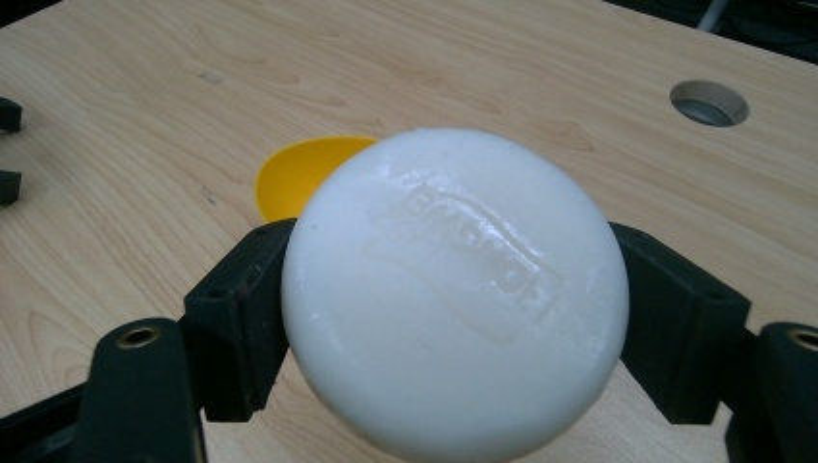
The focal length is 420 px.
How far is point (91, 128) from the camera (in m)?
0.307
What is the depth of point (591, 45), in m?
0.334
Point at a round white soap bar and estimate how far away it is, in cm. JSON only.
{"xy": [456, 294], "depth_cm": 7.0}
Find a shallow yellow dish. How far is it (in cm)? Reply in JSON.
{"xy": [296, 168], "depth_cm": 20.8}
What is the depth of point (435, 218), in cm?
7.5
